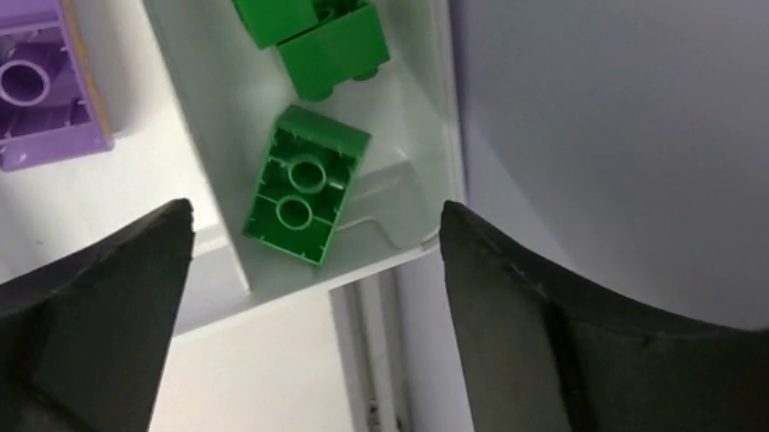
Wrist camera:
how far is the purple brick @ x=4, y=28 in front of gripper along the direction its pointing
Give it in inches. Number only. 1.2
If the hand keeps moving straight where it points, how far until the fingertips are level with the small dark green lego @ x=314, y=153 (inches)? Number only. 1.3
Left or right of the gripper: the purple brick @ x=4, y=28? left
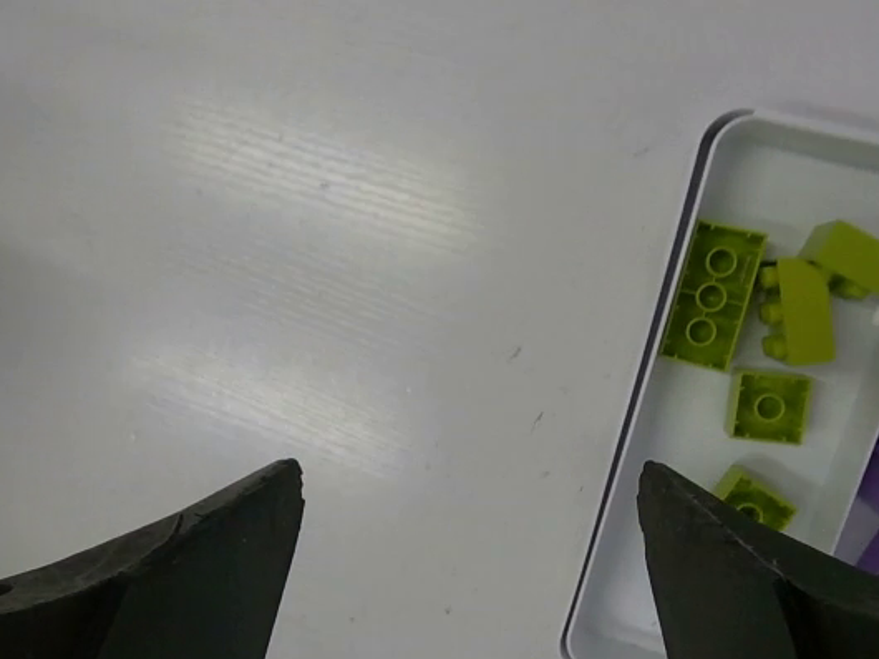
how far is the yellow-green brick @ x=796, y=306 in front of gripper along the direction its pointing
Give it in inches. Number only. 5.0
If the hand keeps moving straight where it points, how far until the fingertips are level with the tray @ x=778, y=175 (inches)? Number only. 7.4
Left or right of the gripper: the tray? right
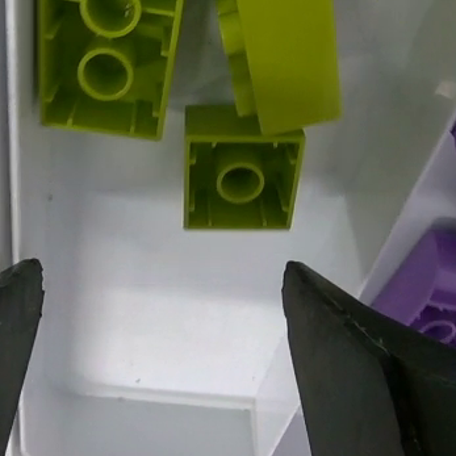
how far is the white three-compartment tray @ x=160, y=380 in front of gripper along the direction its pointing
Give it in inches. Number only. 0.4
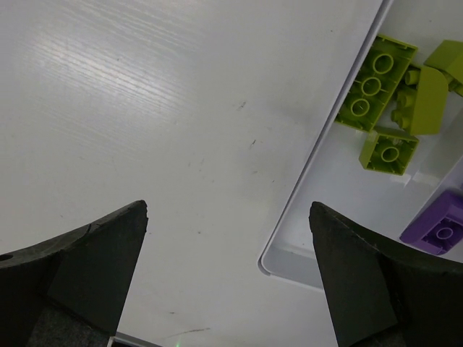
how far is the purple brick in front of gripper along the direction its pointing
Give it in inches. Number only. 1.6
